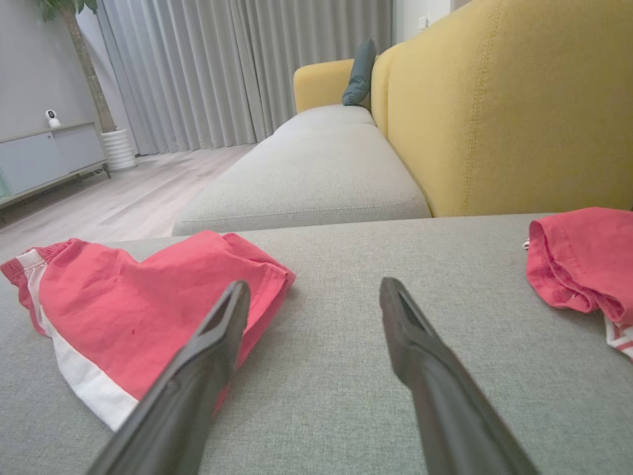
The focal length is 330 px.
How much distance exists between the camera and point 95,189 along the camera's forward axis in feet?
8.696

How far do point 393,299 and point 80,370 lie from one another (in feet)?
0.799

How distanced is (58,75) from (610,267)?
3.886m

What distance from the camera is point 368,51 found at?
2228 millimetres

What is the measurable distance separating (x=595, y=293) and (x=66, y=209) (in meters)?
2.776

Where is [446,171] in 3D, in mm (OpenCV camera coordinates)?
(239, -121, 611)

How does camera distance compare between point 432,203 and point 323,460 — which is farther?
point 432,203

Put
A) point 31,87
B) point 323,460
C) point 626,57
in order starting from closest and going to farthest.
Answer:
point 323,460
point 626,57
point 31,87

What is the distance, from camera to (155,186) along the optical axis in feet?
8.162

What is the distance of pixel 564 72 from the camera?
0.465m

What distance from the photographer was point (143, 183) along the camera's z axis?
262.4 centimetres

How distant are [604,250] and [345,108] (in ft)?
7.316

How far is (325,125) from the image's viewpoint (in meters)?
1.577

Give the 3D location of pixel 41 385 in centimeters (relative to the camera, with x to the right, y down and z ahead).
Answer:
(-21.6, 11.6, 23.6)

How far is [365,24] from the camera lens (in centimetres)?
335.3

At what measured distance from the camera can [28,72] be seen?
100.57 inches

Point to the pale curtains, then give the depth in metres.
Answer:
(243, 73), 3.597 metres

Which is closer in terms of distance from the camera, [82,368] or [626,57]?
[82,368]
